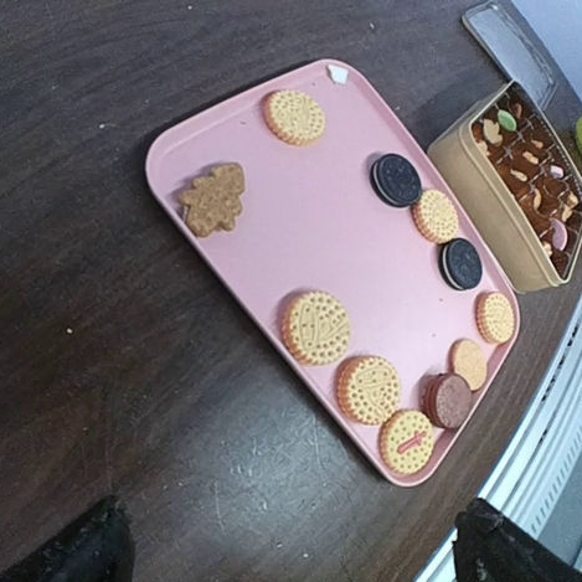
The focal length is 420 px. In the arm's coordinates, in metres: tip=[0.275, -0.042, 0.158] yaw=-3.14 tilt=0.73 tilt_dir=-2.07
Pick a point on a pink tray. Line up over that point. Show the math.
Pink tray: pixel (317, 230)
Where the gripper would land: (189, 448)
Gap right in the image ≈ 0.082 m
Gap up in the image ≈ 0.148 m
Image right, in the arm's axes = (cos(yaw), sin(yaw)) = (cos(-3.14), sin(-3.14)) = (-1.000, -0.002)
Image up, in the arm's axes = (-sin(yaw), cos(yaw)) = (0.002, -1.000)
Move = gap right · image right + gap up · image up = 0.082 · (-1.000, -0.002) + 0.148 · (0.002, -1.000) = (-0.082, -0.148) m
Goal = tip + move = (0.275, -0.042) + (-0.082, -0.148) = (0.193, -0.190) m
Distance to move = √((-0.082)² + (-0.148)²) = 0.169 m
Lined up already (within 0.02 m)? 0.169 ≥ 0.02, so no
